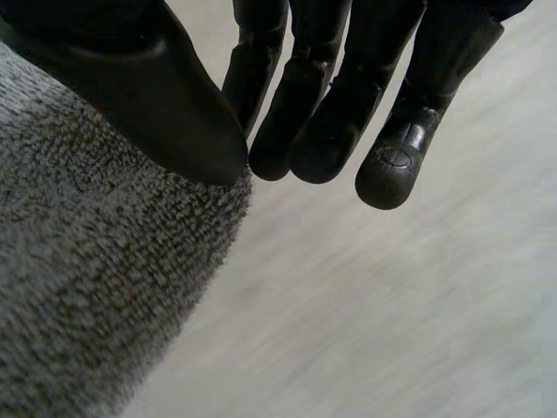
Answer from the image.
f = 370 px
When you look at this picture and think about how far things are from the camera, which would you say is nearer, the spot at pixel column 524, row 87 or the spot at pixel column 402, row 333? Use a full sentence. In the depth comparison of the spot at pixel column 524, row 87 and the spot at pixel column 402, row 333, the closer one is the spot at pixel column 402, row 333.
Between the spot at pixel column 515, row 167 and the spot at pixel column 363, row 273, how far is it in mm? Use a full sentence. The spot at pixel column 363, row 273 and the spot at pixel column 515, row 167 sit about 302 millimetres from each other.
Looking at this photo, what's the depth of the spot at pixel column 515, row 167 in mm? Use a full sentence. The spot at pixel column 515, row 167 has a depth from the camera of 581 millimetres.
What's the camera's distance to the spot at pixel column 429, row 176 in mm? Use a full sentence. The spot at pixel column 429, row 176 is at a depth of 568 millimetres.
